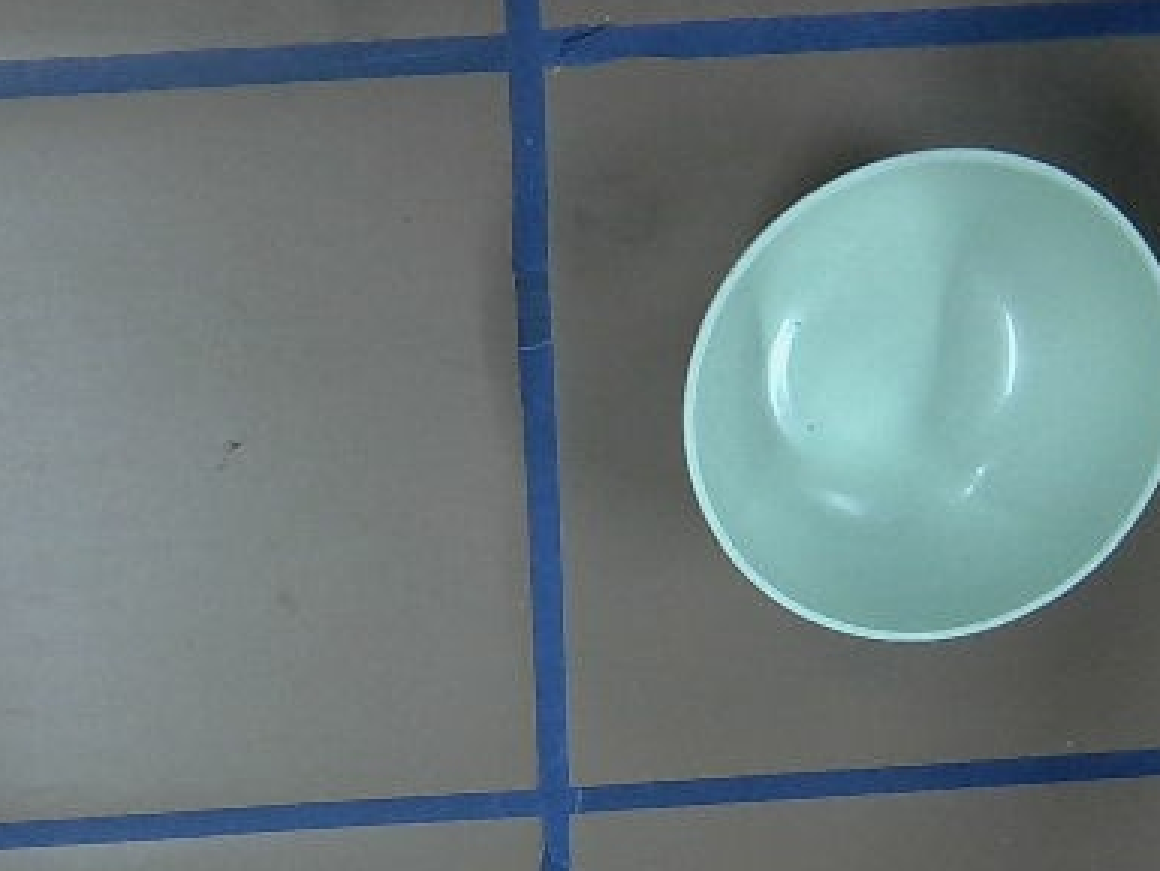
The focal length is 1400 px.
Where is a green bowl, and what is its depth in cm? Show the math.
Location: (938, 369)
Edges: (934, 152), (934, 637)
Span in the image = 637 - 152 = 485 px
True span: about 13.3 cm
Depth = focal length * true span / span in the image = 1400 * 13.3 / 485 = 38.4 cm
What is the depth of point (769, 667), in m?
0.457
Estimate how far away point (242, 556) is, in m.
0.438
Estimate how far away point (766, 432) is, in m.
0.419
